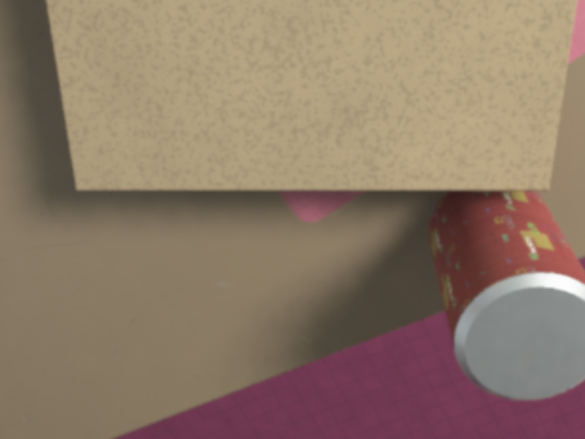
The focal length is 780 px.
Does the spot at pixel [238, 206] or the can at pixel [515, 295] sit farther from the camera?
spot at pixel [238, 206]
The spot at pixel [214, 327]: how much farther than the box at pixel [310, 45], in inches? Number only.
5.1
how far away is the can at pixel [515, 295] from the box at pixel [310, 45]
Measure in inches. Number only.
5.6
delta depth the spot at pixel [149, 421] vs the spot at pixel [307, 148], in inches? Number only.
5.7
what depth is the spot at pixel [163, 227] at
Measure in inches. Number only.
18.1
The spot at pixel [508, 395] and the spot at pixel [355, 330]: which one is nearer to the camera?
spot at pixel [508, 395]
